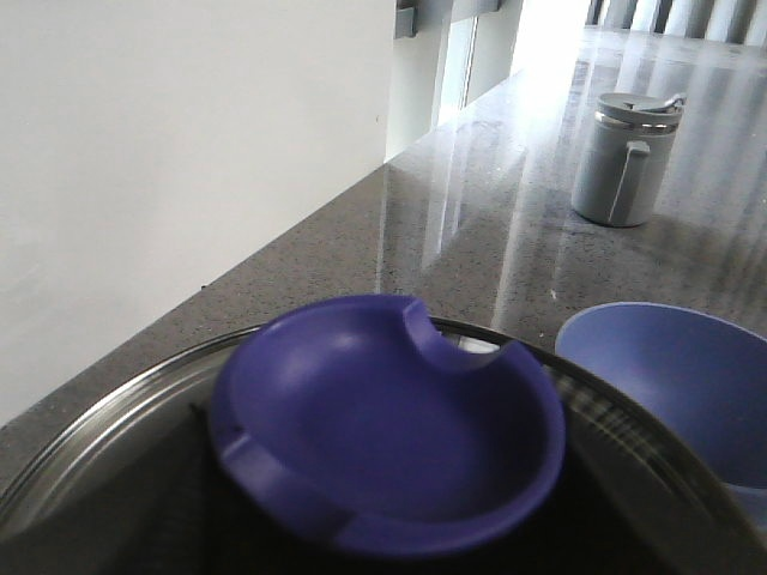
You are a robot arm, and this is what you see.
- Euclidean distance to the light blue bowl near 690,365 from fingertips (metres): 0.337
